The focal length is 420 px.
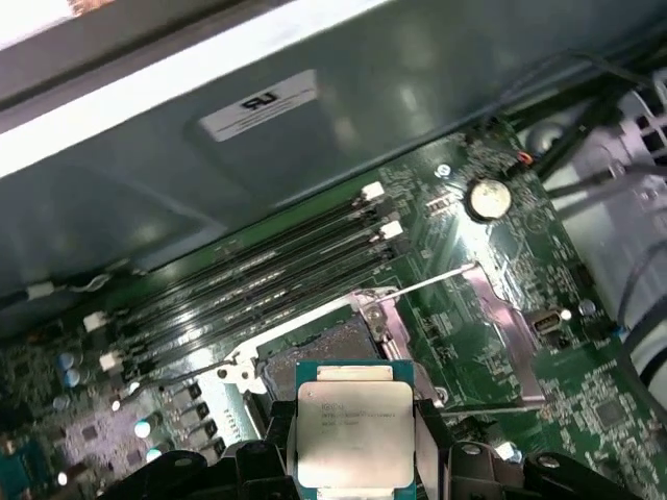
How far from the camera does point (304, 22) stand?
65mm

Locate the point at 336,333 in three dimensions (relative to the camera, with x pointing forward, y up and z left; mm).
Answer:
(206, -40, -2)

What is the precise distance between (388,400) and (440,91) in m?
0.117

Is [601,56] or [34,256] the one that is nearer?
[34,256]

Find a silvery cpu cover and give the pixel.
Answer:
(511, 333)

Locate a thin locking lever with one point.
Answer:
(417, 286)

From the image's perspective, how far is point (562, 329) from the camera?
20.8cm

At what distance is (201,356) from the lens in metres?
0.209

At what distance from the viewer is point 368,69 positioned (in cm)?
11.2

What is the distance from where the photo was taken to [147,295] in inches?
8.30

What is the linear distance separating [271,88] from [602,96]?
20.6 cm

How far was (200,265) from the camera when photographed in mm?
212

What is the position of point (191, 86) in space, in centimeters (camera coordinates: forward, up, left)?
(6.5, 2.7, 2.2)

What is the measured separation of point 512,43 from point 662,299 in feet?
0.378

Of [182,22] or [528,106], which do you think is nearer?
[182,22]

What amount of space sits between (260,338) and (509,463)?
0.430 feet

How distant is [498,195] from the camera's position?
0.207m

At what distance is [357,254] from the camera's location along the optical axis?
21.1 centimetres

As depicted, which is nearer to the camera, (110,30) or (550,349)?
(110,30)
